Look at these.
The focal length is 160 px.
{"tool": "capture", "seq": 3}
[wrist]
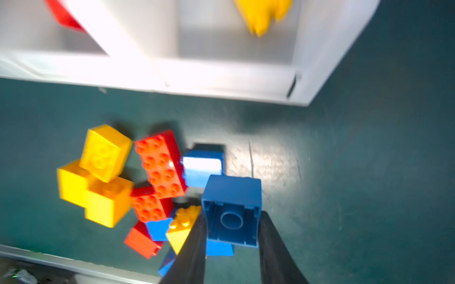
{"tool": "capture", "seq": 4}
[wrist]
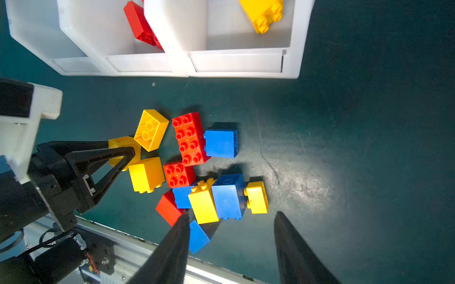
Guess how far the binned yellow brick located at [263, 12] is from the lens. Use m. 0.149
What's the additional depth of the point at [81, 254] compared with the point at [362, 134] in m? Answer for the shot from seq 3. 0.113
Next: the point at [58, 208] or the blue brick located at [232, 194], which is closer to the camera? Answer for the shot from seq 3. blue brick located at [232, 194]
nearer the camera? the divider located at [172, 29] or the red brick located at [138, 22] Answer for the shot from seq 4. divider
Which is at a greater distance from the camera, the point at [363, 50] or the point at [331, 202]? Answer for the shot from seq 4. point at [331, 202]
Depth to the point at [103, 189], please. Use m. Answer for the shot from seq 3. 0.179
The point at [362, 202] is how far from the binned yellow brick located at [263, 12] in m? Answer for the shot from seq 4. 0.208
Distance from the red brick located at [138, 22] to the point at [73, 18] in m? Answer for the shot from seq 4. 0.062
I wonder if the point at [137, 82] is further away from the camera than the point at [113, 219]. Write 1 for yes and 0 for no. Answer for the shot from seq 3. 0
